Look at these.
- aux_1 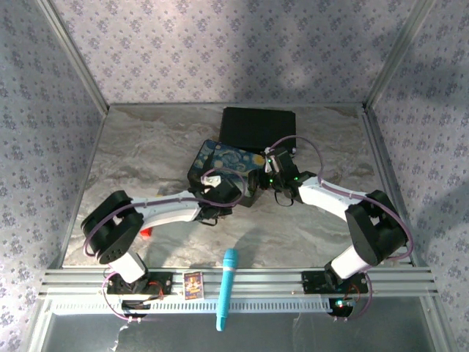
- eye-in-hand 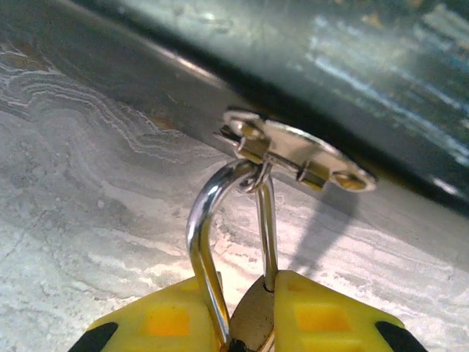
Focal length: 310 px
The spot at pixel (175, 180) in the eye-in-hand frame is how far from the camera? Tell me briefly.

It's about 11.6 cm away.

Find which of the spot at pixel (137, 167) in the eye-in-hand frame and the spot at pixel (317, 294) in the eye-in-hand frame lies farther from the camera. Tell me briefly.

That's the spot at pixel (137, 167) in the eye-in-hand frame.

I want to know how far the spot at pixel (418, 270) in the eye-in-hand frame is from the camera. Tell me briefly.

That's 12.8 cm.

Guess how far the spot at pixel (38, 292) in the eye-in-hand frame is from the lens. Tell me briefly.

Estimated at 11.0 cm.

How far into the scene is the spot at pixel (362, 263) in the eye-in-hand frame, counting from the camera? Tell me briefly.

12.5 cm, roughly.

